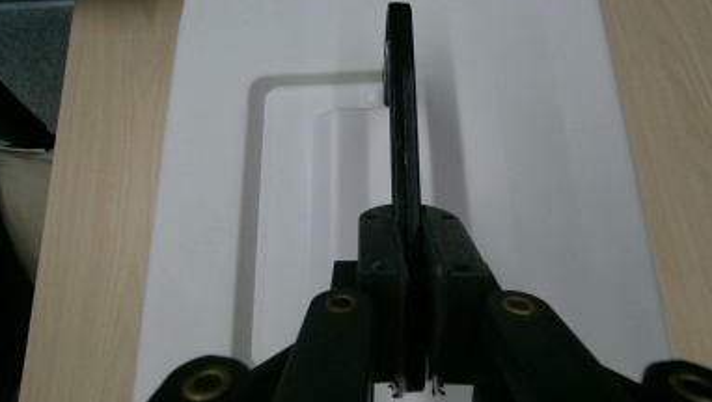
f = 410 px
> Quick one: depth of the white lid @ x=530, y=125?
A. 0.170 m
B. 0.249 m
A
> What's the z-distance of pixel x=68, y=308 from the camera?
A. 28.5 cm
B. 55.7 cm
A
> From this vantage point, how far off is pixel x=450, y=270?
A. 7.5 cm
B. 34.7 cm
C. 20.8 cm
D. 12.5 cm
A
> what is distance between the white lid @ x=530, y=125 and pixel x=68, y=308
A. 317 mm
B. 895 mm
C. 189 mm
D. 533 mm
A
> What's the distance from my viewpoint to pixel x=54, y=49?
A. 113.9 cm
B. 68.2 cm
A
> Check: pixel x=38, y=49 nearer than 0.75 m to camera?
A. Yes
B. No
B
